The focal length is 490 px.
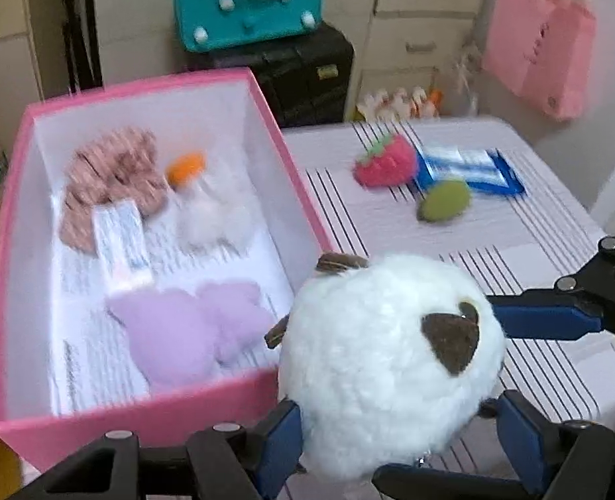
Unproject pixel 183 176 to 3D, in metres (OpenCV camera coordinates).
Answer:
(-0.115, -0.068, 0.444)

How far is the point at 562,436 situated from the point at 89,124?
42.4 centimetres

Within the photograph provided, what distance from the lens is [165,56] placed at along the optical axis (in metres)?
1.084

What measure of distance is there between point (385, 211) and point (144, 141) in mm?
236

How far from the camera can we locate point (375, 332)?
5.47 inches

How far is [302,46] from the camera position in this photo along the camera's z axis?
38.98 inches

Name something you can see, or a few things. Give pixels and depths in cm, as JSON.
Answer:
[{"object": "strawberry plush", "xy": [387, 164], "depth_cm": 47.6}, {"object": "white plush owl", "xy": [387, 363], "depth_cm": 13.6}, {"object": "purple plush", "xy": [183, 330], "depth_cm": 32.0}, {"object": "white fluffy toy", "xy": [209, 210], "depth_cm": 39.4}, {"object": "pink box", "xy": [156, 410], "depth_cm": 21.8}, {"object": "striped table", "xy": [534, 250], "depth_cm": 45.8}]

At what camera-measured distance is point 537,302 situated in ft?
0.532

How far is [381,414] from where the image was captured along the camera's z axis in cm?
13.4

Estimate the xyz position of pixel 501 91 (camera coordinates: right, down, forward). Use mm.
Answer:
(520, -452, 1254)

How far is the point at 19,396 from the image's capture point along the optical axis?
0.239m

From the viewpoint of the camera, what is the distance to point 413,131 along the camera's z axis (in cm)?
57.5

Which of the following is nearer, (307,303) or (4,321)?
(307,303)

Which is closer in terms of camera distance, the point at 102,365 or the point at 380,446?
the point at 380,446

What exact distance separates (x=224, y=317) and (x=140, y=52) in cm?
94.1

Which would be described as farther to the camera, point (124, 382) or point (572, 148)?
point (572, 148)

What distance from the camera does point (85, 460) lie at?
0.088 meters

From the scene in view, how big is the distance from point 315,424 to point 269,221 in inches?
11.56
